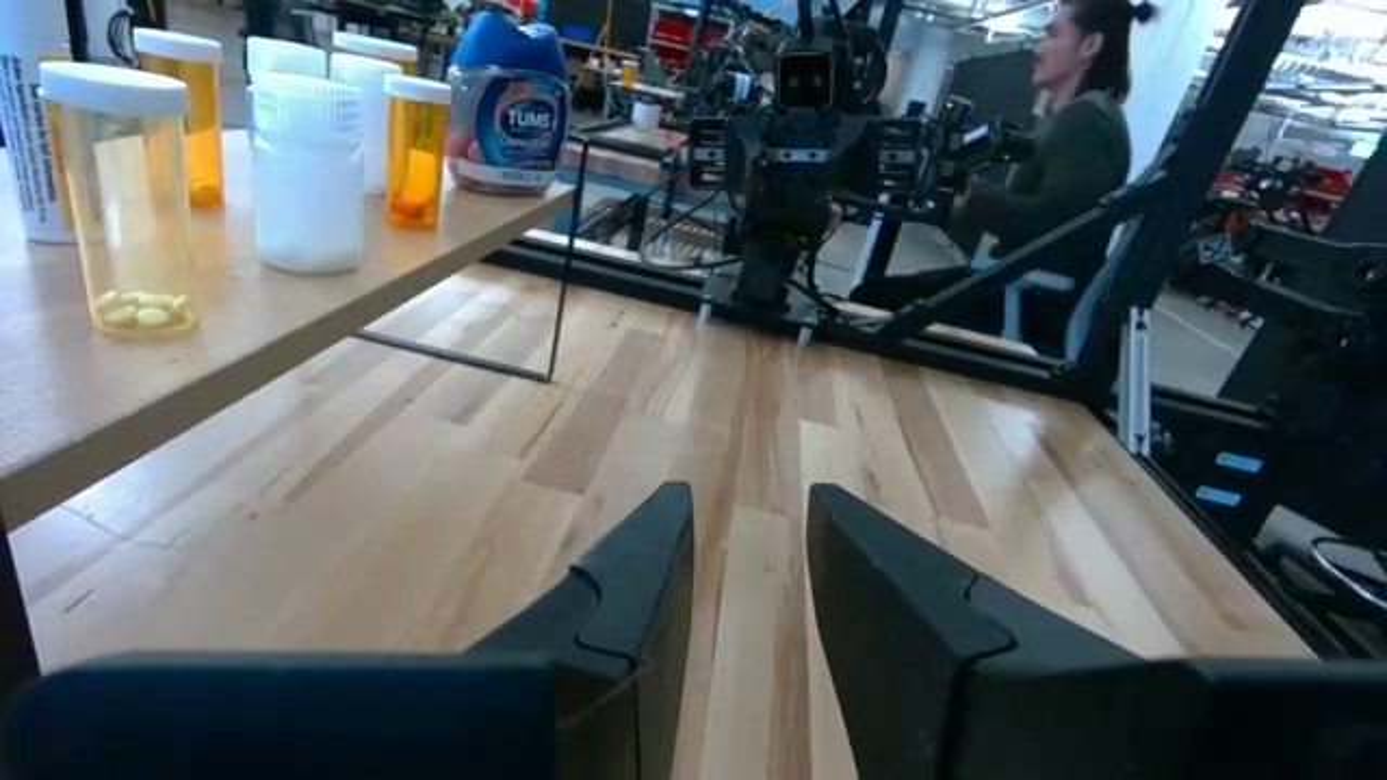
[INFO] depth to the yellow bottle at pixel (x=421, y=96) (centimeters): 28
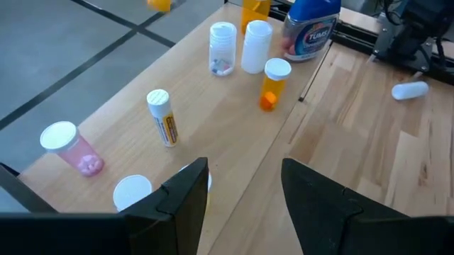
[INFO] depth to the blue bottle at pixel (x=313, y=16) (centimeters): 27
